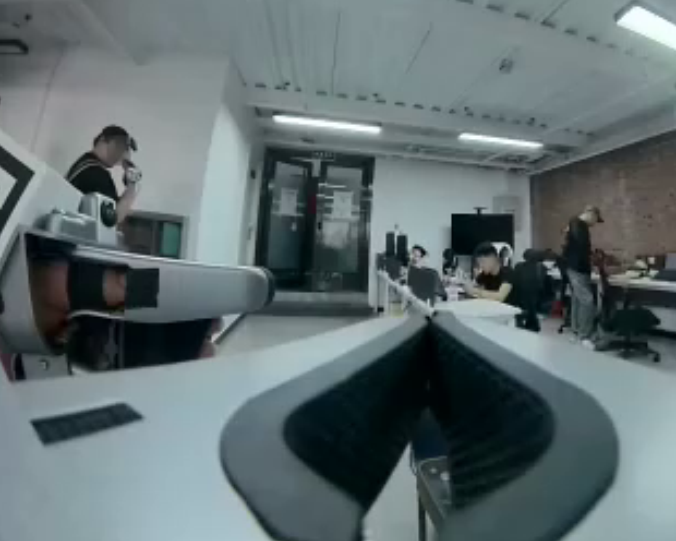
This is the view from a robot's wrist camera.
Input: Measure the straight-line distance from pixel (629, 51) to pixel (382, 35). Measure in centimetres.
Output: 221.5 centimetres or so.
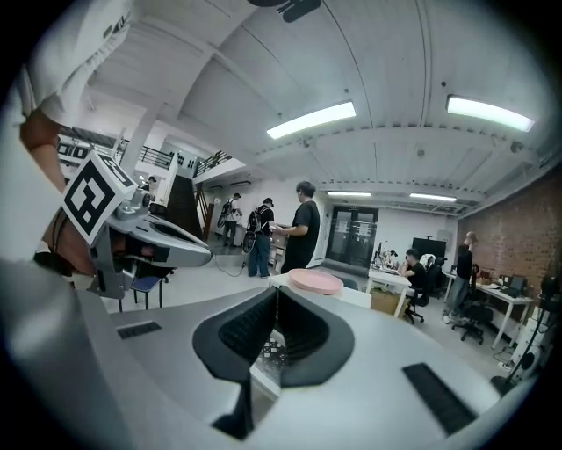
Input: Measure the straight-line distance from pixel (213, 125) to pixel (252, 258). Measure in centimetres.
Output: 283.3 centimetres or so.
